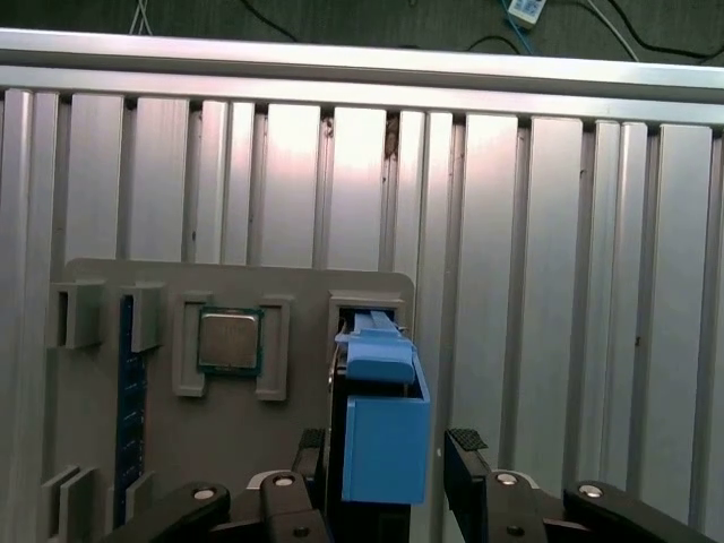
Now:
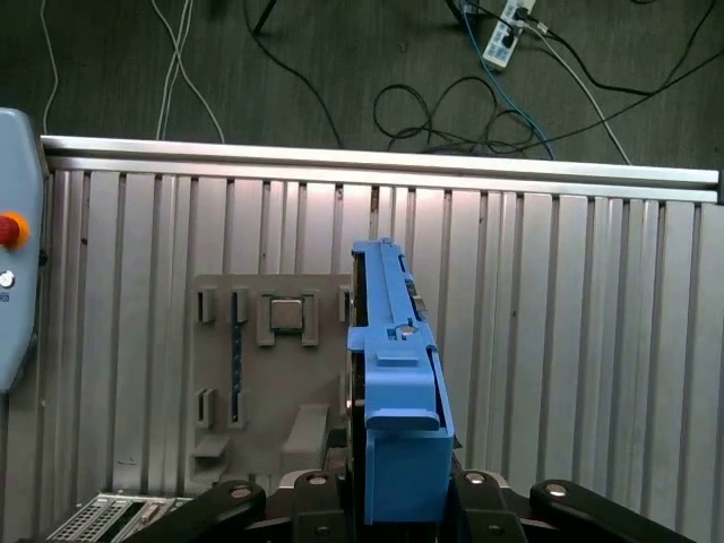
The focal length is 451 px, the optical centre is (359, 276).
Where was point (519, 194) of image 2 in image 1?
[652, 125]
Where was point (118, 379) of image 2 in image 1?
out of view
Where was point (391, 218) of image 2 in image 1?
[422, 172]
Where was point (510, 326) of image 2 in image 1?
[633, 363]
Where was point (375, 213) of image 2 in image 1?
[391, 161]
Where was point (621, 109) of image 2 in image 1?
hidden
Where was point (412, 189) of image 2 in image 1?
[459, 117]
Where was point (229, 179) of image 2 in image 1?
[127, 97]
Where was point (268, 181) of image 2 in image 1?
[199, 102]
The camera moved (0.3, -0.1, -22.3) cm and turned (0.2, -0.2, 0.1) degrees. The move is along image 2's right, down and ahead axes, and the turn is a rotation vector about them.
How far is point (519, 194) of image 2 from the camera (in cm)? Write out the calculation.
Match in image 1: (652, 125)
Lens distortion: small
Without the rotation = (652, 125) rotated by (-0.2, 0.2, -0.1) degrees = (654, 126)
Parallax in x = 654 − 519 = 135 px
Pixels from centre = 654 − 359 = 295 px
Depth = (focal length × move right − pixels from centre × move ahead) / parallax = (451 × 0.3 − 295 × (-22.3)) / 135 = (135.3 − (-6578.5)) / 135 = 6713.8 / 135 = 49.7 cm
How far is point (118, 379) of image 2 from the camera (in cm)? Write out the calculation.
Match in image 1: out of view, so can't triangulate
Depth ≈ 49.5 cm
